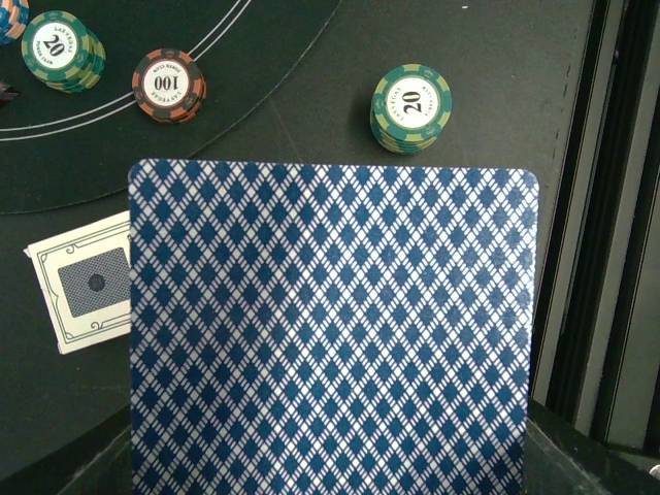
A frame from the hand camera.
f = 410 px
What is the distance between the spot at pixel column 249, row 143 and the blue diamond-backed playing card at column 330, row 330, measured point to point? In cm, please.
19.6
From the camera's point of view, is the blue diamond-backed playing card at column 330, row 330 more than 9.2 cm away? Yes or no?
No.
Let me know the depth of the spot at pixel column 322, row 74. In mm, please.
234
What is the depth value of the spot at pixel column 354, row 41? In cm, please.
23.3
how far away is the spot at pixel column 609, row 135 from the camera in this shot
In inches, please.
9.0
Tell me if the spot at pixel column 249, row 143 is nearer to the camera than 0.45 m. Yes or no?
Yes.
